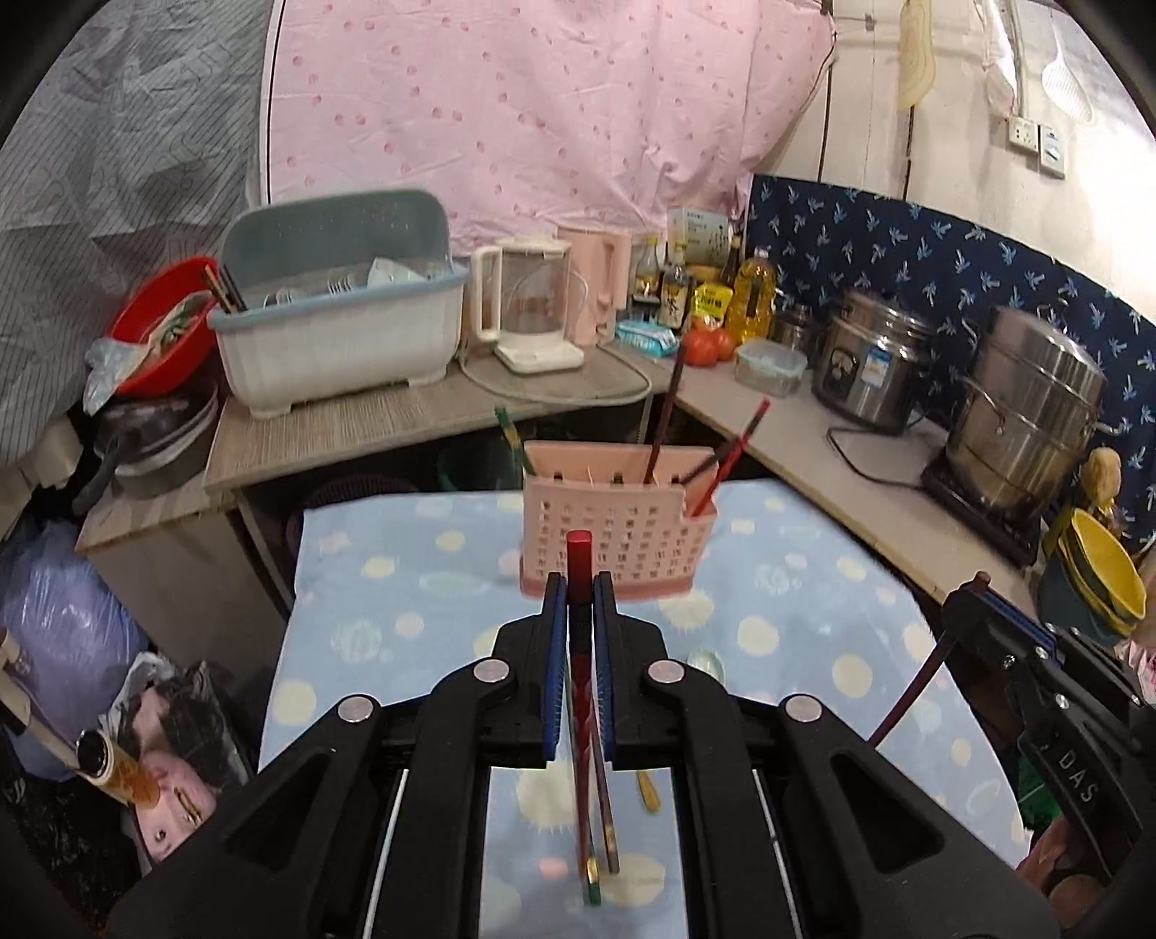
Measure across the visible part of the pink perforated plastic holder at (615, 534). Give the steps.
True span: about 18.0 cm
Edge pixels: (524, 518), (713, 526)
Apparent span = sqrt((713 - 524)^2 + (526 - 518)^2) = 189 px
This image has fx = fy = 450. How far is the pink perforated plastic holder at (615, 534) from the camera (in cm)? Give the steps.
Depth = focal length * true span / apparent span = 450 * 18.0 / 189 = 42.9 cm
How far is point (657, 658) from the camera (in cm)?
8.4
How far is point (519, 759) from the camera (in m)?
0.07
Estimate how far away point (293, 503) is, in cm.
66.3
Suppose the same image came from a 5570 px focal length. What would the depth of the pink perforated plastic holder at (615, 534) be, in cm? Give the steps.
Depth = focal length * true span / apparent span = 5570 * 18.0 / 189 = 530.5 cm
